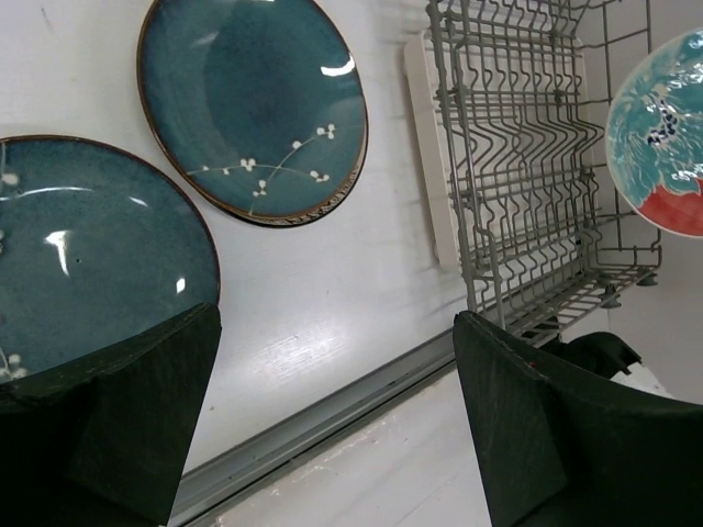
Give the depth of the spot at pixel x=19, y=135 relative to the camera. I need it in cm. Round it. Looks like 30 cm.
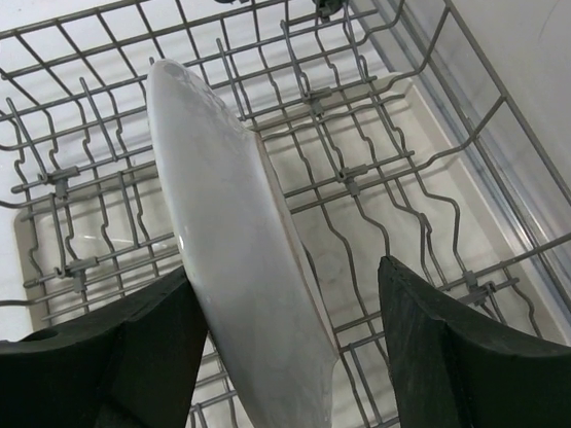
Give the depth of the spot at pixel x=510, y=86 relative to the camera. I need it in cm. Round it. Looks like 39 cm.
